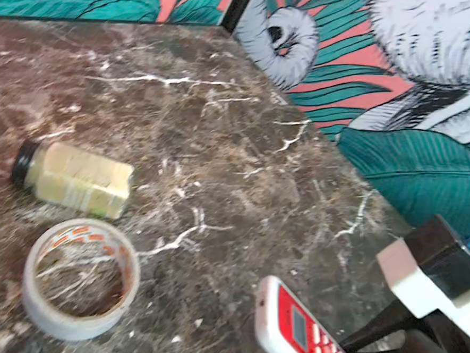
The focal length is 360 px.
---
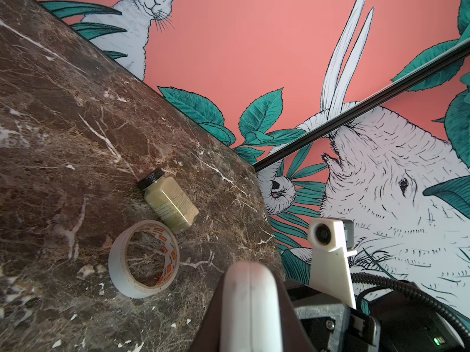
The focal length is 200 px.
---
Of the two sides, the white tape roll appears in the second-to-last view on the left.
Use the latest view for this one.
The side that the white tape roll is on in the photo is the left.
